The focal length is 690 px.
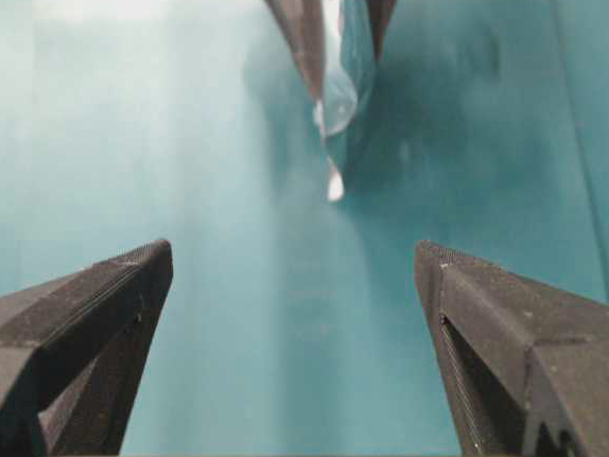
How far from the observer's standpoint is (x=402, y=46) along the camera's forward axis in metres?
0.43

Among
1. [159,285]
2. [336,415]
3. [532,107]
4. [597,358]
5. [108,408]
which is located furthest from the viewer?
[532,107]

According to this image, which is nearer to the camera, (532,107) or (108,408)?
(108,408)

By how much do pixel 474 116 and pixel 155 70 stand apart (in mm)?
199

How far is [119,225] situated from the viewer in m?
0.40

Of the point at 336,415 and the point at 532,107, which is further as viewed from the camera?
the point at 532,107

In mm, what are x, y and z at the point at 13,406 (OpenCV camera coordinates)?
(-37, 22, 86)

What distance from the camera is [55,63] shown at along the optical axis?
1.421 ft

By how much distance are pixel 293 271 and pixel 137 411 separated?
0.375ft

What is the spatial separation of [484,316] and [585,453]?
0.107ft

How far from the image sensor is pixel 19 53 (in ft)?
1.43

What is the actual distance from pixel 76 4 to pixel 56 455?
0.39 meters

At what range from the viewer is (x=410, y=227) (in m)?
0.40

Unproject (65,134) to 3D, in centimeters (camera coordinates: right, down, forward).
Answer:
(-14.6, -5.8, 41.9)

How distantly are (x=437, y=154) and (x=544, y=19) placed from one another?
0.379ft

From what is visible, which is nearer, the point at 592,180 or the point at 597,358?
the point at 597,358

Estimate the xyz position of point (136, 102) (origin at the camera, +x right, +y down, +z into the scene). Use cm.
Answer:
(-10.4, -7.8, 42.5)

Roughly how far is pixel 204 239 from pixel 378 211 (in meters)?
0.10

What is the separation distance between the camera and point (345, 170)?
0.40 metres

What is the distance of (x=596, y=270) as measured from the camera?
1.278ft

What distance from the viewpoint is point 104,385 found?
125mm

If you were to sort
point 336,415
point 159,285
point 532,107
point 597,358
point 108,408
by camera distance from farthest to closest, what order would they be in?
point 532,107, point 336,415, point 159,285, point 108,408, point 597,358

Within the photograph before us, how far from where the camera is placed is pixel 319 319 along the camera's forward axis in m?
0.39
